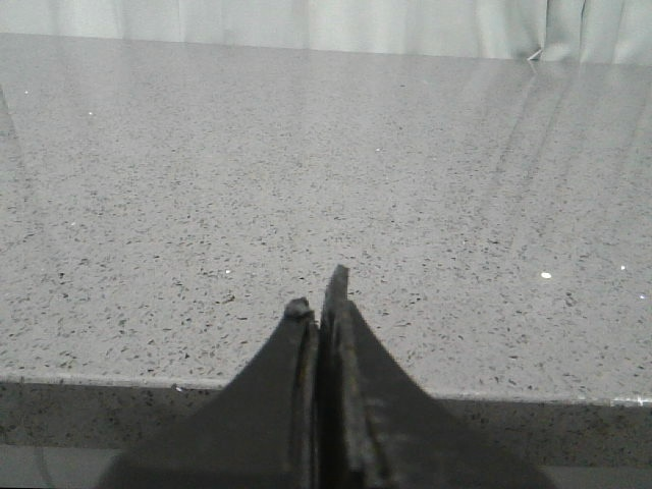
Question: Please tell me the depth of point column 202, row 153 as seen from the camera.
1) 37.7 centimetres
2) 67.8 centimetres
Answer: 1

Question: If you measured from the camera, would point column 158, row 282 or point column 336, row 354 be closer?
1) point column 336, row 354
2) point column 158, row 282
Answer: 1

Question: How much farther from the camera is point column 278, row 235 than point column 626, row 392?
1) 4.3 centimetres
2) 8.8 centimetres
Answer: 2

